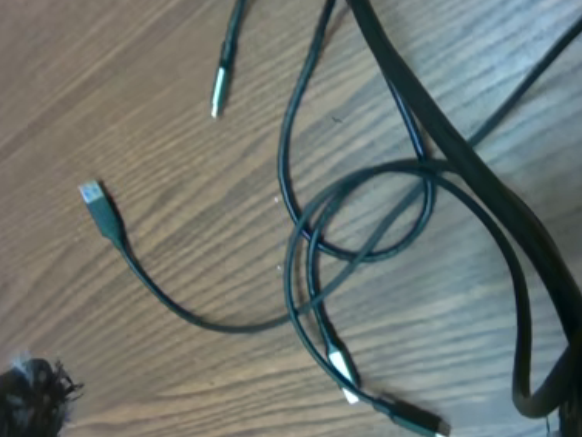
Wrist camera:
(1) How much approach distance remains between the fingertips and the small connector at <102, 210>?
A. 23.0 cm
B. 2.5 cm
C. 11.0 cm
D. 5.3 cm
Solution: A. 23.0 cm
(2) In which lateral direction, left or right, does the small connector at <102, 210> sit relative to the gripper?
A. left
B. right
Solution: A. left
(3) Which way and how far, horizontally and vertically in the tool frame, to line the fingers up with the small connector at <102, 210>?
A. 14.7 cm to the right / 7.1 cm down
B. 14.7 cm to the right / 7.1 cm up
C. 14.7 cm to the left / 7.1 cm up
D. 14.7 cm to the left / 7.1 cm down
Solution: D. 14.7 cm to the left / 7.1 cm down
